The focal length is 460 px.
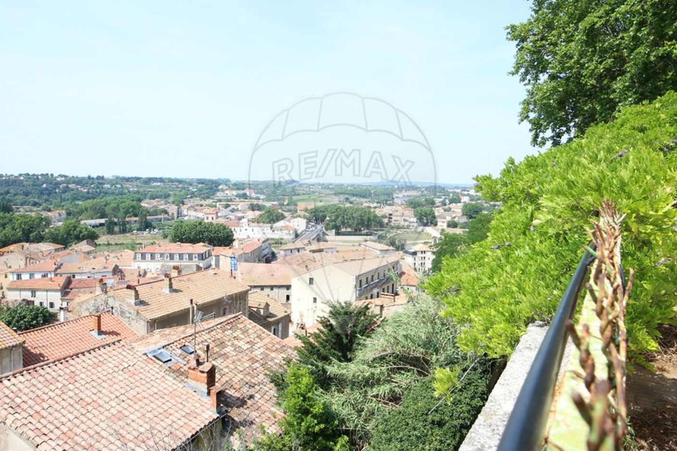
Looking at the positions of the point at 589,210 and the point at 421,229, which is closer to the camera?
the point at 589,210

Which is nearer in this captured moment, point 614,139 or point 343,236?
point 614,139

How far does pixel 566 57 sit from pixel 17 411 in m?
15.6

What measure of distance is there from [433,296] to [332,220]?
6.82 metres

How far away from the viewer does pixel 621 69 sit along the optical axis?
12091mm

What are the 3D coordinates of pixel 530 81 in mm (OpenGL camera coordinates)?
(6383, 4789, -15051)

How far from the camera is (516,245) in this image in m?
4.30

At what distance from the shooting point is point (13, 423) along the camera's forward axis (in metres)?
8.66

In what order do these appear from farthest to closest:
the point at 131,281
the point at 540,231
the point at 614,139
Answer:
the point at 131,281
the point at 614,139
the point at 540,231

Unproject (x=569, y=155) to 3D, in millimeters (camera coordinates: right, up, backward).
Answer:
(2568, 782, -5073)

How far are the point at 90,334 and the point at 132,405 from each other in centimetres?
1092

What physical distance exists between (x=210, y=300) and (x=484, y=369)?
19994 millimetres

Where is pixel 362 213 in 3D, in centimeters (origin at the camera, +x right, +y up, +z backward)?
(60, 31, -1128)

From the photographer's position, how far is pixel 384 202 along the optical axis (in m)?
10.9

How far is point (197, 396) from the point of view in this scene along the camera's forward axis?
1070 centimetres

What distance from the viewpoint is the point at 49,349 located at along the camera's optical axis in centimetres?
1813

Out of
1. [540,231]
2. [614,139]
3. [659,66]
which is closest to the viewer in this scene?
[540,231]

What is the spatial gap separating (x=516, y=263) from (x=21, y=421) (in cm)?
947

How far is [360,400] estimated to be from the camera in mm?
8669

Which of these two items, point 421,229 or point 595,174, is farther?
point 421,229

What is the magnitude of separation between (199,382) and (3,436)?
3.70 m

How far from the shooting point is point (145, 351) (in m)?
12.7

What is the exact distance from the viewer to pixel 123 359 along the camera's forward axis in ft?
38.0
